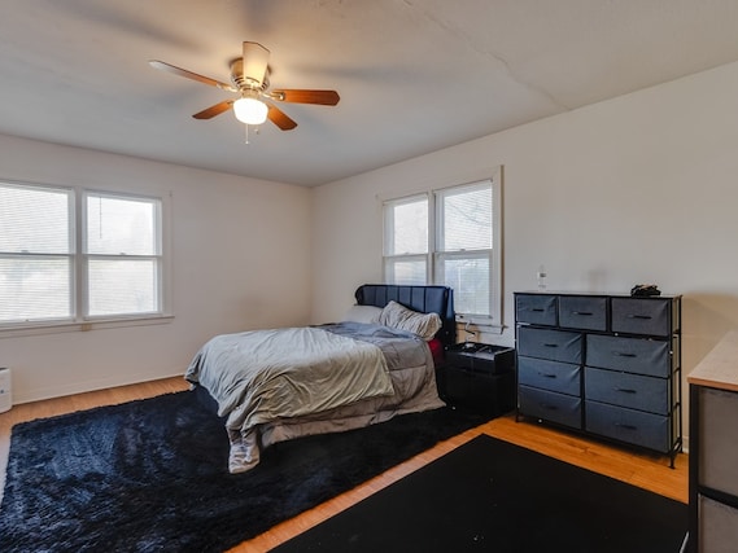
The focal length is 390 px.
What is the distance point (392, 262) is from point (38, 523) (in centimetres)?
382

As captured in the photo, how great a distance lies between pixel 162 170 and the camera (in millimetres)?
4798

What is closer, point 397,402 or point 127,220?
point 397,402

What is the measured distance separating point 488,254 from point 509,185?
2.30ft

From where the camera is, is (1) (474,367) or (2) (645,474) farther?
(1) (474,367)

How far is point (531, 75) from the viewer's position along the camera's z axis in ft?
8.78

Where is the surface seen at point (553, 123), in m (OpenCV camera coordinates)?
(1.63, -1.35, 3.37)

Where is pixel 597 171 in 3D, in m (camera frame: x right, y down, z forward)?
(1.88, -0.86, 3.12)

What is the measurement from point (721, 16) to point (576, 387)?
242 centimetres

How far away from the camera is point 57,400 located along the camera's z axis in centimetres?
406

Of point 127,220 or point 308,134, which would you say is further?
point 127,220

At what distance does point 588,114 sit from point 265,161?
3.48m

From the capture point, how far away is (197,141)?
4.06 metres

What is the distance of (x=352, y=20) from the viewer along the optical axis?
210cm

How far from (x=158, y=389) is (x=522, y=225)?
4.22 meters

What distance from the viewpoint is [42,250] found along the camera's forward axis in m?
4.11

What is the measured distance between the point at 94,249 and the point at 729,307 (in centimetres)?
580

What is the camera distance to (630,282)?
2.94 meters

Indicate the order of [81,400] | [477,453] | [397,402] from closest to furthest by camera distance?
[477,453], [397,402], [81,400]

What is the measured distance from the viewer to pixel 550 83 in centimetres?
278

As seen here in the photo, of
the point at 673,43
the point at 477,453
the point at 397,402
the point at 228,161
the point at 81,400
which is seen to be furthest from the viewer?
the point at 228,161

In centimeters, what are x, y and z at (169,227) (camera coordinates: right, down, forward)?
(-245, -61, 486)

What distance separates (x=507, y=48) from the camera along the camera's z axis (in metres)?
2.35
